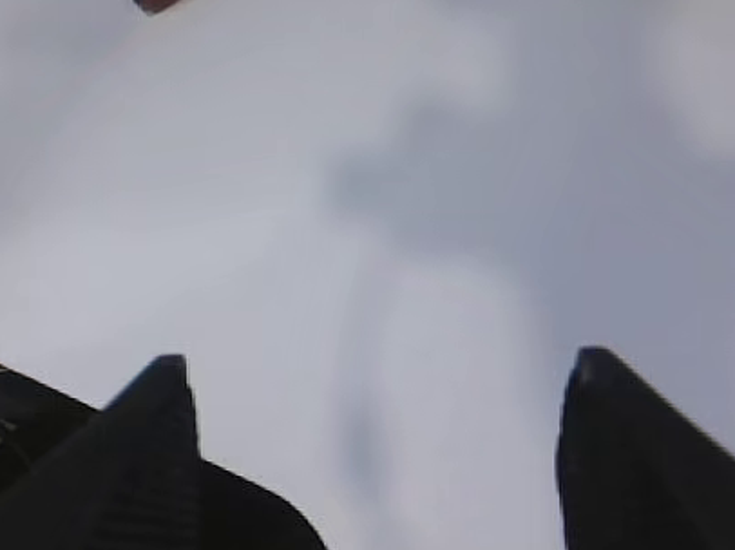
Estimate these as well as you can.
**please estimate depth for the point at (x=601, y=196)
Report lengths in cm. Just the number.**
36.1

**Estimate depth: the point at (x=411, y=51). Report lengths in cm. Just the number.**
37.2

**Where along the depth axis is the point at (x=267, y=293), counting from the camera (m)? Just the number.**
0.373

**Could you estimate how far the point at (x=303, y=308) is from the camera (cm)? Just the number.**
37.1

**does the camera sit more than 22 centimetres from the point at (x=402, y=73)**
Yes.

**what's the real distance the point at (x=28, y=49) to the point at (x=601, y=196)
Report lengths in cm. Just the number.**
25.7

